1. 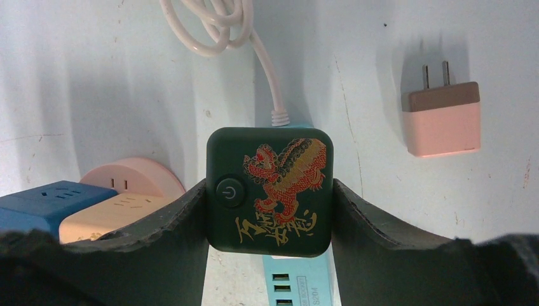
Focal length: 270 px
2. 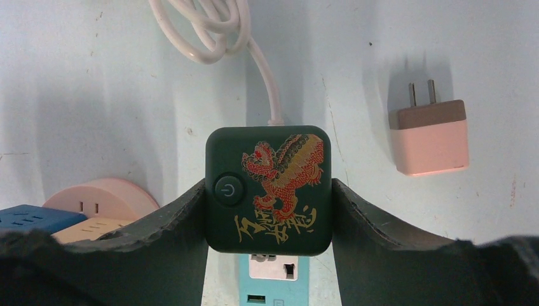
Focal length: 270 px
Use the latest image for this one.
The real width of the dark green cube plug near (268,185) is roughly 0.054 metres.
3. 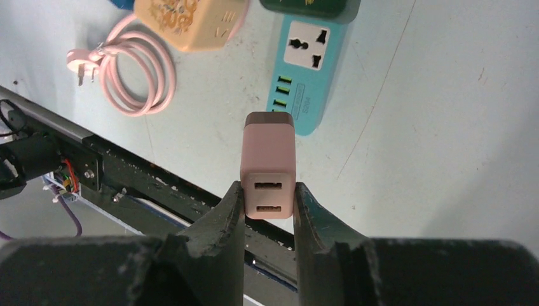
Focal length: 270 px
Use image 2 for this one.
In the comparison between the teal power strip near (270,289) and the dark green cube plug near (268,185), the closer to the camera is the dark green cube plug.
